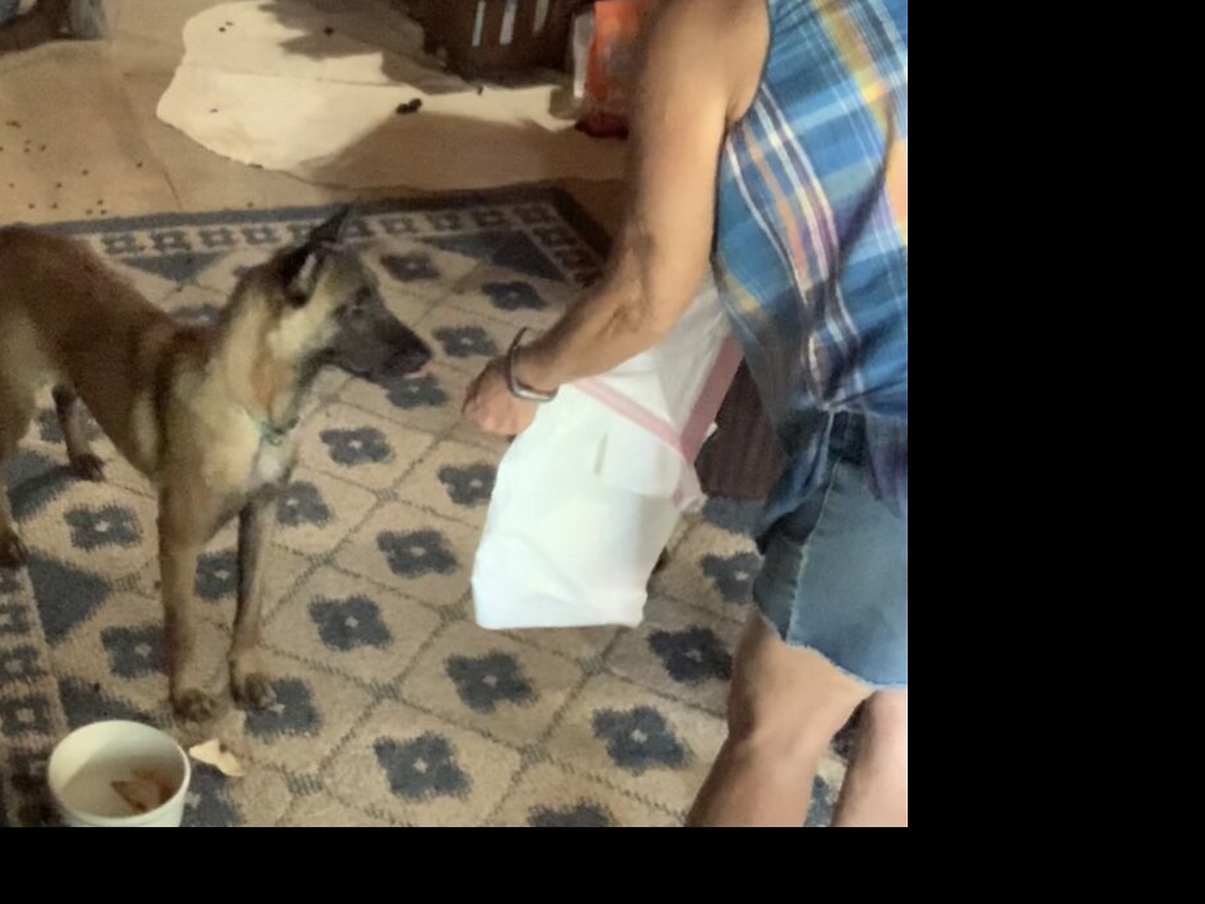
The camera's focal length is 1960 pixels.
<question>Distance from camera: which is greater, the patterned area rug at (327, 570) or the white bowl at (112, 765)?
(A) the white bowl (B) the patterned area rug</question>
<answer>B</answer>
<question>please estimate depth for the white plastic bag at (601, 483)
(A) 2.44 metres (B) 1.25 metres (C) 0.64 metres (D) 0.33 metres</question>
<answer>A</answer>
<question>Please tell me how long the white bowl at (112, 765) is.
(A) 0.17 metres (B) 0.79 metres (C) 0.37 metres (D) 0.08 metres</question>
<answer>A</answer>
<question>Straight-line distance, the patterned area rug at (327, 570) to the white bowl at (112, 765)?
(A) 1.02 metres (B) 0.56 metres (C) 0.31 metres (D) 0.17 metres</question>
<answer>B</answer>
